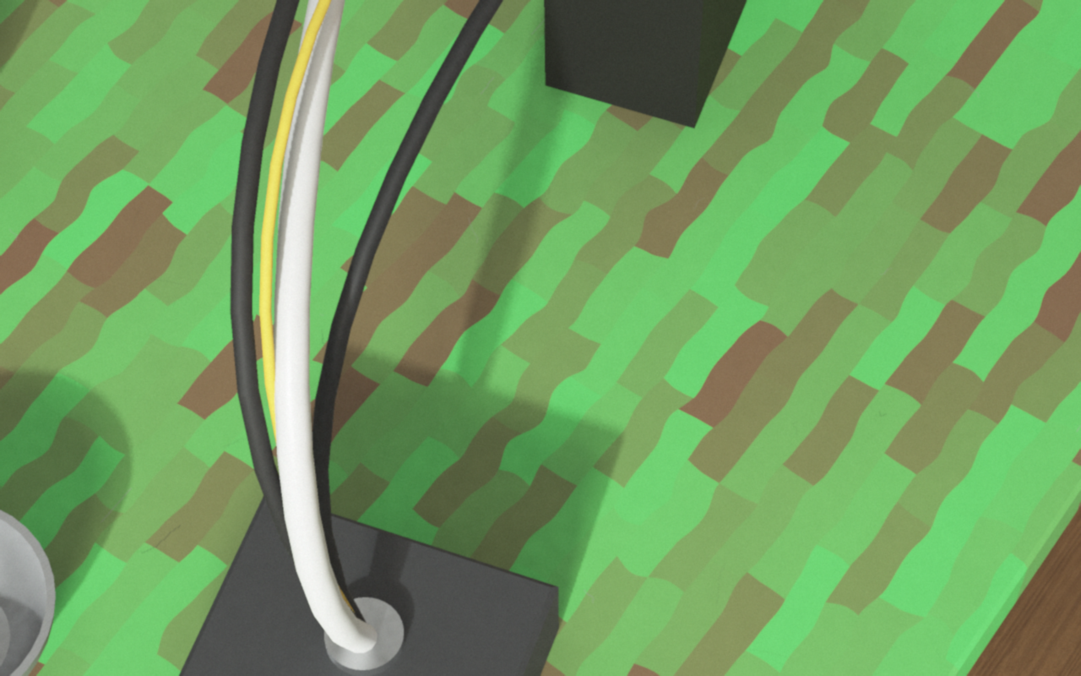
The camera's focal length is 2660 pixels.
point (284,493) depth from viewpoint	808 mm
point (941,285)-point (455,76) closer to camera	point (455,76)
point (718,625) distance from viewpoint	946 mm
